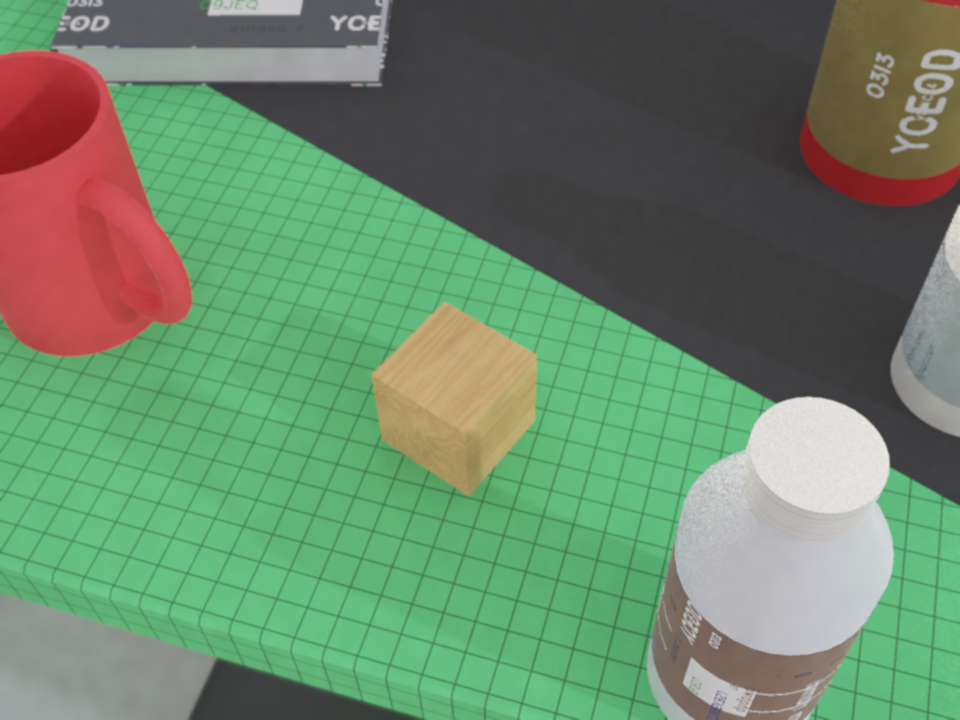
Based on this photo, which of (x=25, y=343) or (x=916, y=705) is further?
(x=25, y=343)

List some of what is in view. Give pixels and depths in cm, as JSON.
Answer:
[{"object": "block", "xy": [456, 397], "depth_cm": 36.2}, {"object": "bottle", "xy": [773, 568], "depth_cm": 25.6}]

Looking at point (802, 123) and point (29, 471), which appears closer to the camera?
point (29, 471)

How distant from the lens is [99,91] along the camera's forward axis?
0.380 metres

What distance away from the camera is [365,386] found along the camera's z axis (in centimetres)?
41.4

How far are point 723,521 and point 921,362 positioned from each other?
15.8 centimetres

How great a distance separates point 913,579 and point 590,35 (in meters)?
0.297

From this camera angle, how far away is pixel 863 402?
15.91 inches

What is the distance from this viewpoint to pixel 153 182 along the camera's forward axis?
0.481 m

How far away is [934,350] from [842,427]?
0.145 m

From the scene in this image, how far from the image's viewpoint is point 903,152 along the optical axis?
0.440 metres

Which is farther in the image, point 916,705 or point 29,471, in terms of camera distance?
point 29,471

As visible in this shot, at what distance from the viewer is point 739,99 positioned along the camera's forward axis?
0.505 meters

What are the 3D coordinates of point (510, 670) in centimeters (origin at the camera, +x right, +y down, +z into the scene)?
(0.9, 9.6, 34.7)

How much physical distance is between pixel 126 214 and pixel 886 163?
289 mm

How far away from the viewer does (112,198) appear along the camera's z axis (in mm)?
364

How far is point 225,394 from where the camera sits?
0.413 metres

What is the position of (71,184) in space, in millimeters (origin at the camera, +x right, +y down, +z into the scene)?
(-133, -57, 367)
